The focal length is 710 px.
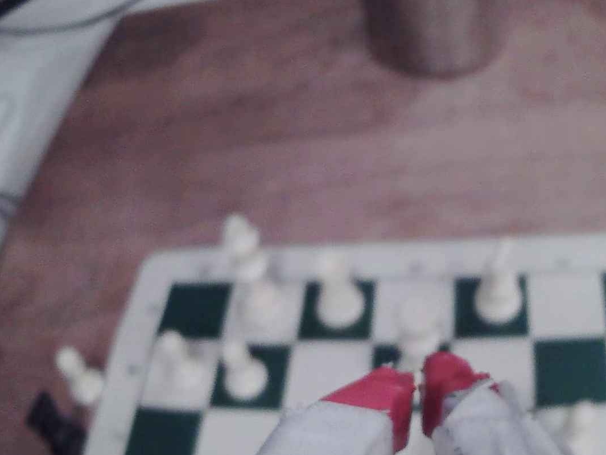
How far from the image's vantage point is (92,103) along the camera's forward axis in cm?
52.0

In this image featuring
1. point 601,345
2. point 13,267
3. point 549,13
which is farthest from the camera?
point 549,13

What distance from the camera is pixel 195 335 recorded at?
35.0cm

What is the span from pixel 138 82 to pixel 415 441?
361 mm

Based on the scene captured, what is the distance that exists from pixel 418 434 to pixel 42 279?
0.242 metres

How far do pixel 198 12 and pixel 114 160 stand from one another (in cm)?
19.6

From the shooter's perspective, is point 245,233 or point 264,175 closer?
point 245,233

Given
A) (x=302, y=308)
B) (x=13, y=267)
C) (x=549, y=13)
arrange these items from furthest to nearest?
(x=549, y=13) > (x=13, y=267) > (x=302, y=308)

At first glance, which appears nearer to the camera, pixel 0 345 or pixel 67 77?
pixel 0 345

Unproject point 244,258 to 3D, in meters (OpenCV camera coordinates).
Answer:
(-0.027, 0.014, 0.321)

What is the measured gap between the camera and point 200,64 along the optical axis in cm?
52.4

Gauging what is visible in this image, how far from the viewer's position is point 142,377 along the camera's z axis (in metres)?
0.338

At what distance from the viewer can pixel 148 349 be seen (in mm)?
348

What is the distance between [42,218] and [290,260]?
0.182 metres

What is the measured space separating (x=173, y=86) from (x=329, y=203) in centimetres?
18.7

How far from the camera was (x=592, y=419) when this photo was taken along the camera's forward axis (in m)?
0.249

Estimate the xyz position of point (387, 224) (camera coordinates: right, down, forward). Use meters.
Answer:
(0.045, -0.002, 0.376)

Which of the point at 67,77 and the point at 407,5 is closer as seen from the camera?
the point at 407,5

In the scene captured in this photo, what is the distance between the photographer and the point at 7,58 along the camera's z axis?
0.618m

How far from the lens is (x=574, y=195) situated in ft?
1.196

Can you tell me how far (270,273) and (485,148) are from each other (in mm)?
146

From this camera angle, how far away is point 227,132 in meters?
0.456

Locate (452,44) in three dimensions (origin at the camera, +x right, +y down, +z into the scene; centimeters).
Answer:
(9.6, -12.0, 44.0)
